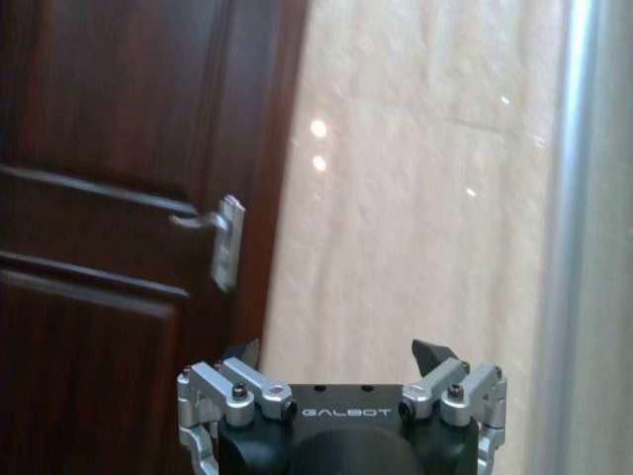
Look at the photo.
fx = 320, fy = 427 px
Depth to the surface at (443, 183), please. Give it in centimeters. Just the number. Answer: 59.7
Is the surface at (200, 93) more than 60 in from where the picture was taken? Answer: No.
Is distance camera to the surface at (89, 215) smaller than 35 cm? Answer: No.
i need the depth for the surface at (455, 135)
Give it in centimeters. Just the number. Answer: 60.5
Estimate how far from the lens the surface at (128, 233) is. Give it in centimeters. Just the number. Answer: 66.3
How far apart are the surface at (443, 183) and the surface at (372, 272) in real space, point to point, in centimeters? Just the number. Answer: 18.5
